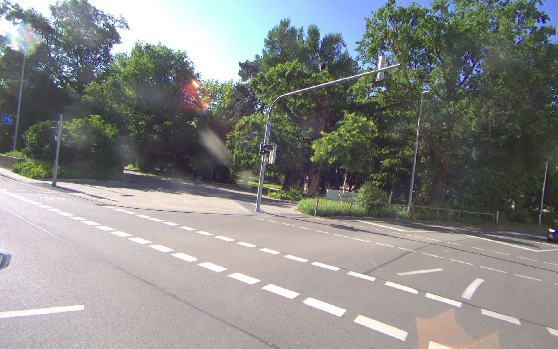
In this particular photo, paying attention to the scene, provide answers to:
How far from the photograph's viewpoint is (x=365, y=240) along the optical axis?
9101 mm

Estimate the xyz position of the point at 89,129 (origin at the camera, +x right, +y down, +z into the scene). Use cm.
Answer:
(-1293, -344, 1946)

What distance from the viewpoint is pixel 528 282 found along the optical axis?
6.41 meters

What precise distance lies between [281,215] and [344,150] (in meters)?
6.49

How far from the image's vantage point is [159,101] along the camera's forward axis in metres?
38.3

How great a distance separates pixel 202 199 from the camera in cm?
1631

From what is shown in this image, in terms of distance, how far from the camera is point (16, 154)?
63.1 ft

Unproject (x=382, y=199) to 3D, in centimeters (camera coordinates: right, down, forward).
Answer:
(610, 97, 1706)

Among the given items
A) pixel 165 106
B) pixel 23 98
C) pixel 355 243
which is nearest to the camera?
pixel 355 243

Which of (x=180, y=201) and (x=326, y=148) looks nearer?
(x=180, y=201)

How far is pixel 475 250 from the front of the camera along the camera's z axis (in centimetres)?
996

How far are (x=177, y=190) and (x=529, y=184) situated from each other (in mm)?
36543

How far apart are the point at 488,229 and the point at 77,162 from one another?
28.0 m

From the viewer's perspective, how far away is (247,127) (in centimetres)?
2368

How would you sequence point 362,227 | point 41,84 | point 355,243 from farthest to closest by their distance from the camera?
point 41,84 → point 362,227 → point 355,243

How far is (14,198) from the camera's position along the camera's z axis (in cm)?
931

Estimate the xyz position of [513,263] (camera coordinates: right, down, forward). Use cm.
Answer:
(685, 229, 841)

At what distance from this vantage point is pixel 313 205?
50.6ft

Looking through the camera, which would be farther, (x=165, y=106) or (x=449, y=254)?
(x=165, y=106)

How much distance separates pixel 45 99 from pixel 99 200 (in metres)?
16.5

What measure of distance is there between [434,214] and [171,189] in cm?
1954

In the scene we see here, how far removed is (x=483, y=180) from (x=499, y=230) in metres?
5.72

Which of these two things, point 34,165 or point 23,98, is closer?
point 34,165
